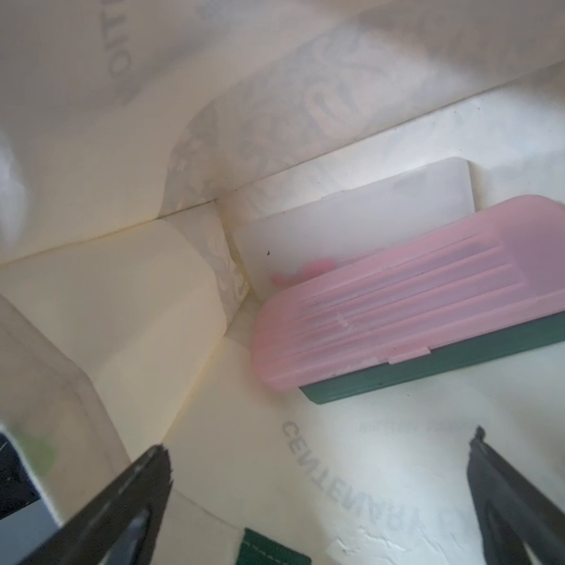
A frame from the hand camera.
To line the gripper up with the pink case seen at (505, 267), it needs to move 11.4 cm to the right.
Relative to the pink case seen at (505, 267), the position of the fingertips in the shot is lower.
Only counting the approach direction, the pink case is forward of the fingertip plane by 11.6 cm.
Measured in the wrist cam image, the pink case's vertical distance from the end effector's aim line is 0.7 cm up.
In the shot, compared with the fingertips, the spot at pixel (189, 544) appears lower.
